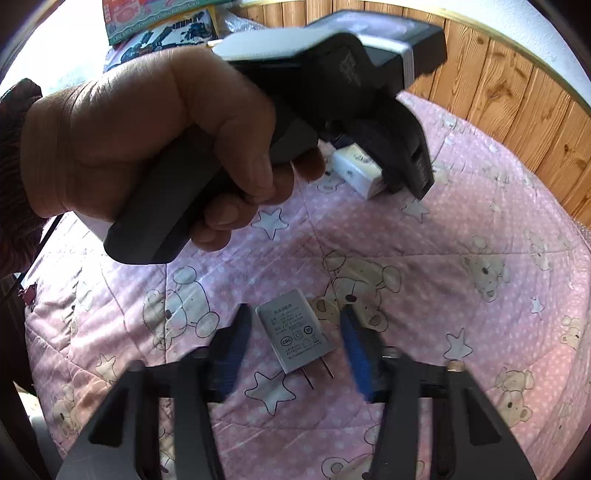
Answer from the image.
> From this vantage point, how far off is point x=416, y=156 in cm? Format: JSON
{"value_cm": 9.8}
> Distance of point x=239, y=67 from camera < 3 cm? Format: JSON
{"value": false}
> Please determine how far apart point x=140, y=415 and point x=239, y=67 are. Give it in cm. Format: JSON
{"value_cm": 12.7}
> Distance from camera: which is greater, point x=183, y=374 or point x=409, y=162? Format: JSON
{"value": "point x=409, y=162"}
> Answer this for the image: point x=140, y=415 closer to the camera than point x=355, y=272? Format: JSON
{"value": true}
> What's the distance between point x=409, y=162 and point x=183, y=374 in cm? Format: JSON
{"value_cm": 13.4}
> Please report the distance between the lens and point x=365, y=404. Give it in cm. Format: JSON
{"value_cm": 11.1}
